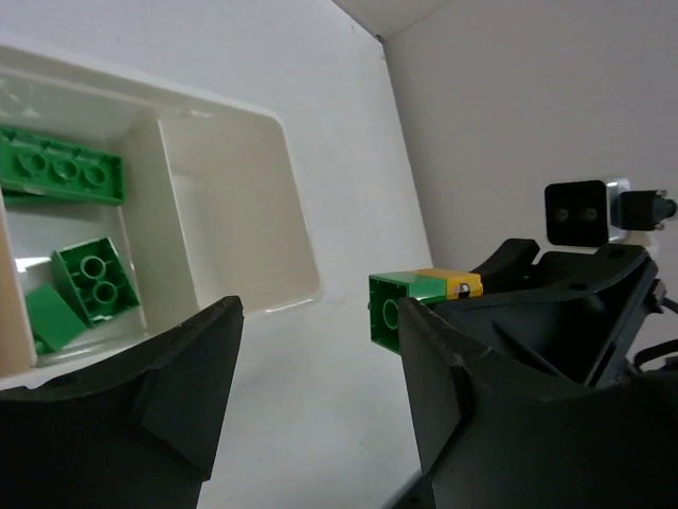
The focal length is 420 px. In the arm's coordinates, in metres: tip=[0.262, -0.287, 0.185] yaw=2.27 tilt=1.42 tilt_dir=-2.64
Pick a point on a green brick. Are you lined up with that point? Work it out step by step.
Green brick: pixel (57, 326)
Going straight down, the gripper lands at: (94, 363)
Error right in the picture ≈ -0.036 m
Error up in the picture ≈ 0.009 m
Picture right, in the arm's axes = (cos(yaw), sin(yaw)) = (cos(2.27), sin(2.27)) = (-0.644, 0.765)
Picture up, in the arm's axes = (-sin(yaw), cos(yaw)) = (-0.765, -0.644)
Move = error right · picture right + error up · picture up = -0.036 · (-0.644, 0.765) + 0.009 · (-0.765, -0.644) = (0.016, -0.033) m
New position = tip + move = (0.262, -0.287) + (0.016, -0.033) = (0.278, -0.320) m
Length of the move = √(0.016² + (-0.033)²) = 0.037 m
Lined up (within 0.02 m)? 0.037 ≥ 0.02, so no
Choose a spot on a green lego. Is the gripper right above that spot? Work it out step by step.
Green lego: pixel (90, 278)
Going straight down, the gripper lands at: (94, 363)
Error right in the picture ≈ -0.024 m
Error up in the picture ≈ 0.041 m
Picture right, in the arm's axes = (cos(yaw), sin(yaw)) = (cos(2.27), sin(2.27)) = (-0.644, 0.765)
Picture up, in the arm's axes = (-sin(yaw), cos(yaw)) = (-0.765, -0.644)
Move = error right · picture right + error up · picture up = -0.024 · (-0.644, 0.765) + 0.041 · (-0.765, -0.644) = (-0.016, -0.045) m
New position = tip + move = (0.262, -0.287) + (-0.016, -0.045) = (0.246, -0.332) m
Length of the move = √((-0.016)² + (-0.045)²) = 0.048 m
Lined up (within 0.02 m)? 0.048 ≥ 0.02, so no
